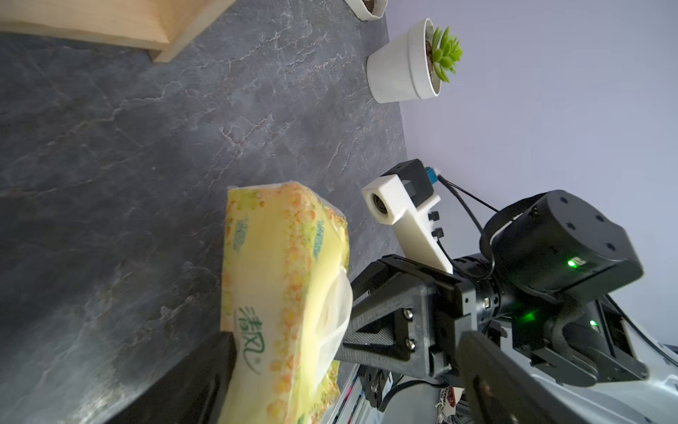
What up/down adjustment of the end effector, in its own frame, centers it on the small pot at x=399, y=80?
Approximately 0.088 meters up.

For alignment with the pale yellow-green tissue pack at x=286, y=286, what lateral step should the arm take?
0.018 meters to the left to line up with the pale yellow-green tissue pack at x=286, y=286.

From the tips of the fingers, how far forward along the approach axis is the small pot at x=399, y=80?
0.301 meters along the approach axis.

